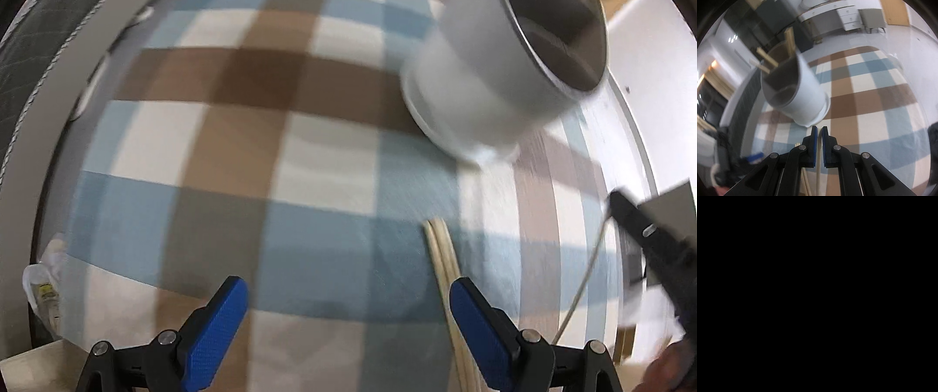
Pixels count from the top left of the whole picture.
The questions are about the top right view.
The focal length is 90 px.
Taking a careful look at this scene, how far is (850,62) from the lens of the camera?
1.008 feet

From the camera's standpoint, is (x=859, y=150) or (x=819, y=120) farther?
(x=819, y=120)

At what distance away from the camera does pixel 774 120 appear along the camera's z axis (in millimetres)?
315

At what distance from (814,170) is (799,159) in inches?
5.56

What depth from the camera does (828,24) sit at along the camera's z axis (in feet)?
5.278

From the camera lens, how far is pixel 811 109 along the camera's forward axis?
187mm

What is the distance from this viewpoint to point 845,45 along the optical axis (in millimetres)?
1152

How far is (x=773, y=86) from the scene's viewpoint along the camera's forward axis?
20.1cm

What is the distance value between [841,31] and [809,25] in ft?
2.326

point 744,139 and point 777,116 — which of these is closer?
point 777,116

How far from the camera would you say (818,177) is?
0.139 m

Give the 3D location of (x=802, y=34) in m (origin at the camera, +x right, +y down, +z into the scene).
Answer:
(-0.278, -1.154, 1.399)

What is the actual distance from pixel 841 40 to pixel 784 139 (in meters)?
1.652

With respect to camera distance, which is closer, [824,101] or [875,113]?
[875,113]

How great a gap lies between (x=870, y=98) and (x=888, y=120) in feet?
0.227

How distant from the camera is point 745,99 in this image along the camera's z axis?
679 millimetres

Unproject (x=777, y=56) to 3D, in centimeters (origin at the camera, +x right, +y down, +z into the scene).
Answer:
(-9.3, -9.6, 18.6)
